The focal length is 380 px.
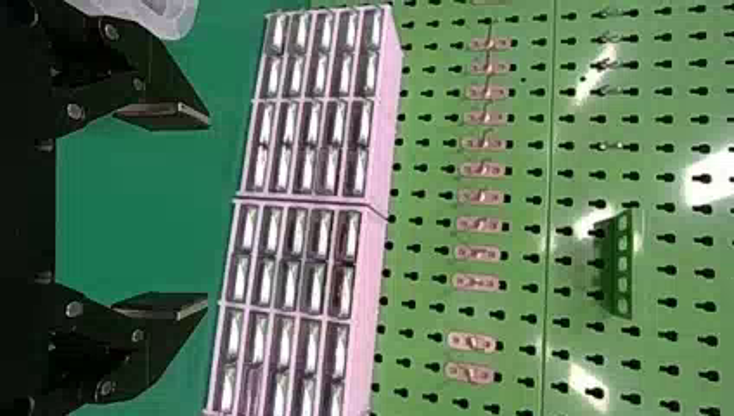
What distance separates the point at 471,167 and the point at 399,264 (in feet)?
0.723

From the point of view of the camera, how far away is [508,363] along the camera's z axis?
2.009 feet

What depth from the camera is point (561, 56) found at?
67.6cm

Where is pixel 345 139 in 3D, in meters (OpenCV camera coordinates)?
(-0.036, -0.110, 0.574)

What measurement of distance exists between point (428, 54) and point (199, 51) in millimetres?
428

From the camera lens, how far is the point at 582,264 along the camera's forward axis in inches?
24.07

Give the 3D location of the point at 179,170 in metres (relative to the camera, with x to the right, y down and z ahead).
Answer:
(-0.246, -0.053, 0.484)

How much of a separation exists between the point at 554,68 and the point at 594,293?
403mm

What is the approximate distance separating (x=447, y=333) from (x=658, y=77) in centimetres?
56.9

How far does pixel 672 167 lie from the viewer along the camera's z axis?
60.4 cm

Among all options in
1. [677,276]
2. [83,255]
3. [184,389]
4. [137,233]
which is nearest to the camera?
[83,255]

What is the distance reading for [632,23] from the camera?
2.153ft

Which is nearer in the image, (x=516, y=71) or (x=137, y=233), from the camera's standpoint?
(x=137, y=233)

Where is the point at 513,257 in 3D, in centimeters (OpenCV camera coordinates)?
(24.7, 7.9, 63.8)

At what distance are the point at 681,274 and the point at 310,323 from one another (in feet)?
1.888

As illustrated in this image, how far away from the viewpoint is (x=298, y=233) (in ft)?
1.847

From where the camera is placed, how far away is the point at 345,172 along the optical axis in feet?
1.856

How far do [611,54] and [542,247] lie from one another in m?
0.366

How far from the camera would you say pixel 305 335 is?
54.1 cm

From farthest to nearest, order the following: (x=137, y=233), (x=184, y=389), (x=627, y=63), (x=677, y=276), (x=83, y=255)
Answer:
1. (x=627, y=63)
2. (x=677, y=276)
3. (x=184, y=389)
4. (x=137, y=233)
5. (x=83, y=255)

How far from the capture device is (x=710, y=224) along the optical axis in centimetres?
57.9

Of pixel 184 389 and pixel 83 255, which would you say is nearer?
pixel 83 255

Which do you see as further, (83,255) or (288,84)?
(288,84)
